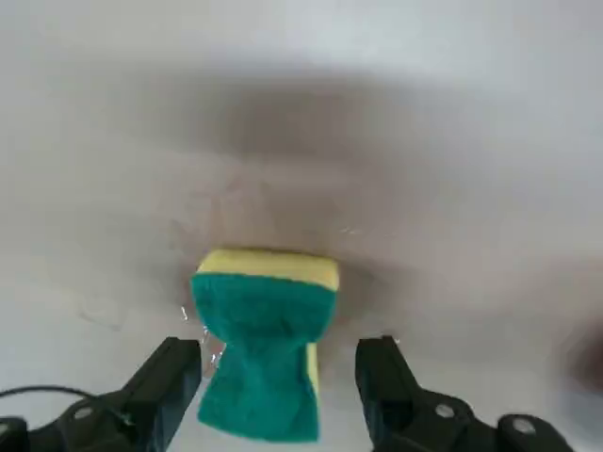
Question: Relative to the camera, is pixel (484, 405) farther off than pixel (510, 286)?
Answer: yes

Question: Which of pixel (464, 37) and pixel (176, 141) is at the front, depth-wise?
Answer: pixel (464, 37)

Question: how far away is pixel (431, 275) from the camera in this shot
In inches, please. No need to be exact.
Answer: 7 inches

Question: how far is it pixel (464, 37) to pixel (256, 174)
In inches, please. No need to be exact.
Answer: 4 inches

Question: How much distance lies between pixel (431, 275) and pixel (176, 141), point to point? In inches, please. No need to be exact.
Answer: 6 inches

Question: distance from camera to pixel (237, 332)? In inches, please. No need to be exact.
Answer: 7 inches

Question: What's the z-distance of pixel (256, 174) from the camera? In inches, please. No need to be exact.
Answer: 7 inches

